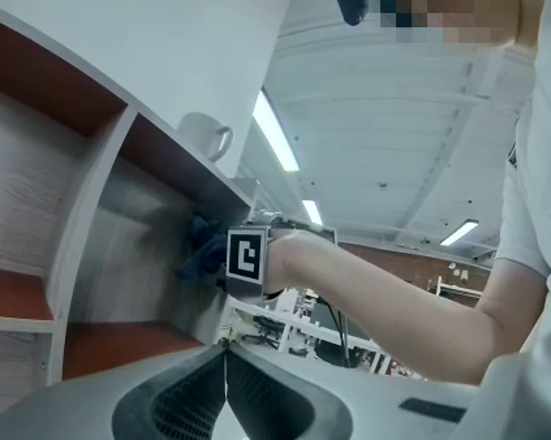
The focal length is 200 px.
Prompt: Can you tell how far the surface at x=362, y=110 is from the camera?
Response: 1.99 m.

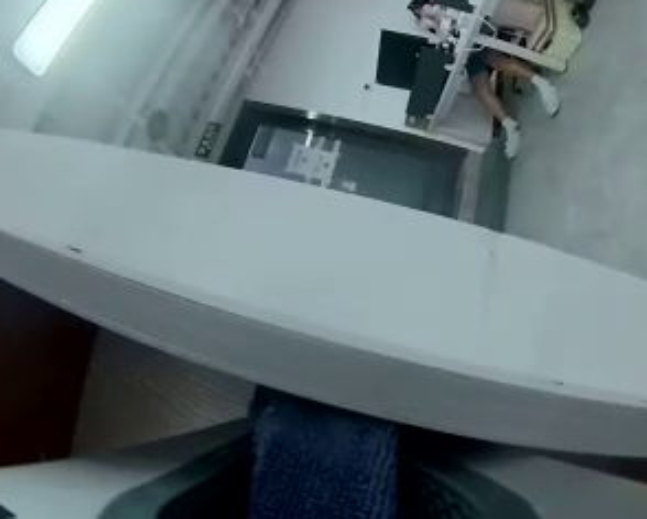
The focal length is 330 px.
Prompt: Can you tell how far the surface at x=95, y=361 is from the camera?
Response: 0.20 m.

